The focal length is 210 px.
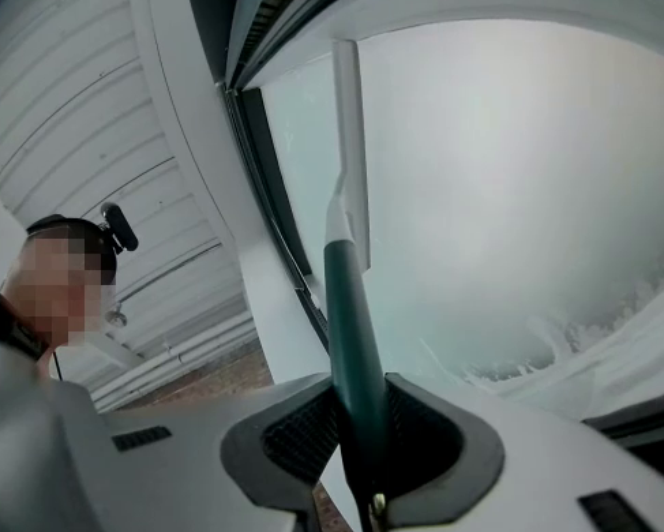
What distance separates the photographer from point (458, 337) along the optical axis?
167 mm

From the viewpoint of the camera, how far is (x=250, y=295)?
1.093 m

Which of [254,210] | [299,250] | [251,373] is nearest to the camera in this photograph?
[299,250]

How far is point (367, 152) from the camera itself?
0.191 m

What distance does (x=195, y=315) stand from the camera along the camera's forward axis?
2.053 m

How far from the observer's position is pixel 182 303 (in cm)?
190.0

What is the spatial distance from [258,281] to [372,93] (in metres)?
1.120

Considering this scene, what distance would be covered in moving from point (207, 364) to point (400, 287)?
2.569 m

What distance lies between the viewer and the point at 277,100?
15.36 inches

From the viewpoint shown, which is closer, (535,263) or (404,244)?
(535,263)

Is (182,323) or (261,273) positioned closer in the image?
(261,273)

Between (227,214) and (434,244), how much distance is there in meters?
1.540

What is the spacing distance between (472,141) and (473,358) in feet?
0.592

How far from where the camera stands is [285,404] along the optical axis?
68 mm

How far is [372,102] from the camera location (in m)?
0.152

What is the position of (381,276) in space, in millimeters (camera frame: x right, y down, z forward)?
(69, 14, 286)

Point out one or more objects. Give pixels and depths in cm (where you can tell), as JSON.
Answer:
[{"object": "blade", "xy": [346, 123]}, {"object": "handle", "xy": [349, 329], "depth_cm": 10.0}]

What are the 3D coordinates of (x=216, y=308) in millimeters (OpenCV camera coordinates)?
(-1266, 446, 2132)
